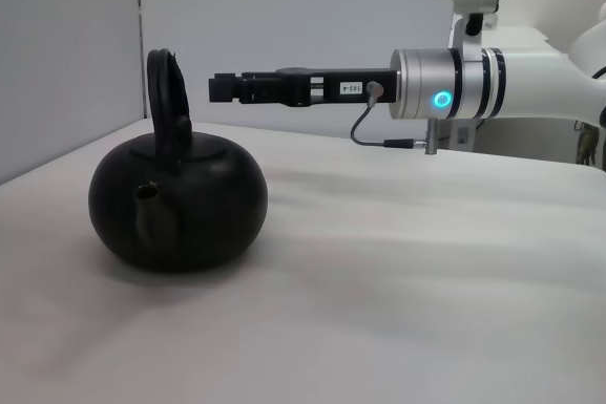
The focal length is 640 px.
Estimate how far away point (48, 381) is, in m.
0.35
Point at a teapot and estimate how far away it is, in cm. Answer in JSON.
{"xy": [176, 202], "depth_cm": 43.0}
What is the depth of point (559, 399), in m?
0.36
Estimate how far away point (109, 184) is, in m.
0.45
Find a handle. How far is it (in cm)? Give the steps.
Location: (170, 107)
Endpoints: (163, 49), (176, 172)
Apparent size = √((176 − 163)² + (172 − 49)²) = 124 px
Physical size ≈ 9.0 cm
Distance from the camera = focal length × physical size / apparent size = 640 × 9.0 / 124 = 46.5 cm
